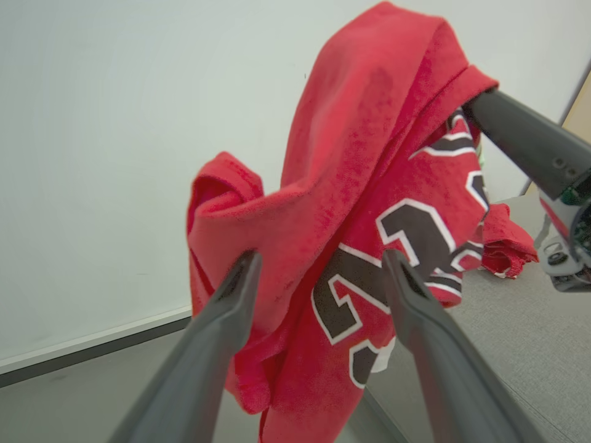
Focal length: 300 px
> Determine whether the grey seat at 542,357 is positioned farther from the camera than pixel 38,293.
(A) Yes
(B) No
(B)
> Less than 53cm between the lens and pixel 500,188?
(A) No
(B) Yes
(A)
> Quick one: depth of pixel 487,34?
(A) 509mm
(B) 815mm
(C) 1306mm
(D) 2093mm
(B)
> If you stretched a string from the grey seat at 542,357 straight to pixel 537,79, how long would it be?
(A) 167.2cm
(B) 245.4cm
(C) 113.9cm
(C)
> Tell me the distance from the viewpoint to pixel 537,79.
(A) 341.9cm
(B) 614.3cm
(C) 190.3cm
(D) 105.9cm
(D)
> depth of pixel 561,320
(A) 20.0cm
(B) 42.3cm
(B)
